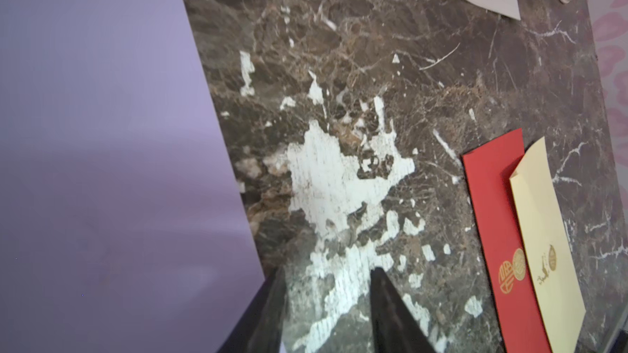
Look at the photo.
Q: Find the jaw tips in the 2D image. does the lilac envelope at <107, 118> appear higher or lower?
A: higher
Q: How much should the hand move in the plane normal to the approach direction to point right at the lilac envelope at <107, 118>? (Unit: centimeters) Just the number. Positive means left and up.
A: 8.0, 5.8
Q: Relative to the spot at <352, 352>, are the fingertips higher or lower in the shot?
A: higher
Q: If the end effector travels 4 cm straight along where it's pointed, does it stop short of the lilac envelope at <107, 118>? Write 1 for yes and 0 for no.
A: 0
